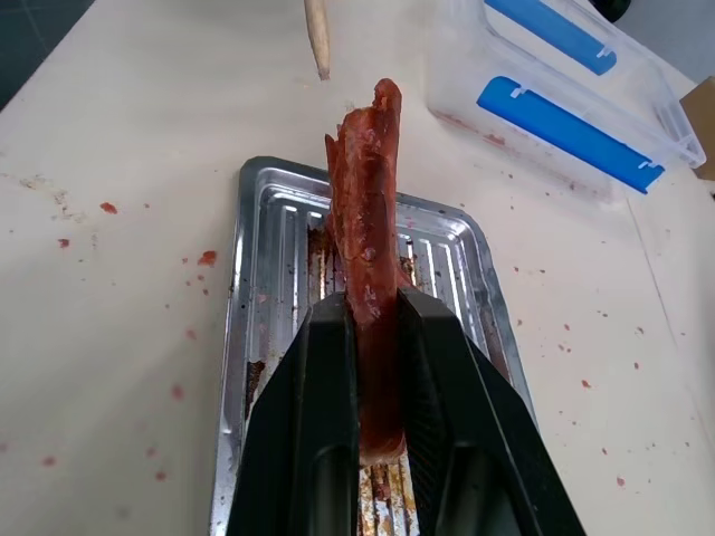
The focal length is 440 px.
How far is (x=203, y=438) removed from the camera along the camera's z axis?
15.4 centimetres

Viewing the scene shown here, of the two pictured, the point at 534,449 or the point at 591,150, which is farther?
the point at 591,150

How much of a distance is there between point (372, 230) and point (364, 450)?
42 millimetres

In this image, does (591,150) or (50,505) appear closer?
(50,505)

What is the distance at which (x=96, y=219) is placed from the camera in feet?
0.58

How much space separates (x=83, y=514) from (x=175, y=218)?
0.371ft

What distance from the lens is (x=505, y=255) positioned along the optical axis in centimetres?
28.0

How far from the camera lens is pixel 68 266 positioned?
0.534ft

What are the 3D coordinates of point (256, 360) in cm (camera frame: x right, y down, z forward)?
(-3.5, 3.5, 16.4)

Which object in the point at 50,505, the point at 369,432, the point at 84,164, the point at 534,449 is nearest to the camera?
the point at 534,449

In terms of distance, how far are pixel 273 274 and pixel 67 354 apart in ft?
0.26

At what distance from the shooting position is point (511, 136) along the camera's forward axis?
0.32 meters

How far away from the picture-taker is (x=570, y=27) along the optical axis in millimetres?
390

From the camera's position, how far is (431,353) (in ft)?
0.22

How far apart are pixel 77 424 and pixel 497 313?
18.9cm

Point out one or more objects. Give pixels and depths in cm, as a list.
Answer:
- sausage (373, 279): 8.6 cm

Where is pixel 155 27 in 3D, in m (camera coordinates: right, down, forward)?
(-0.107, -0.132, 0.241)

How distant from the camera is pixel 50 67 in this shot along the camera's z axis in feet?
0.65
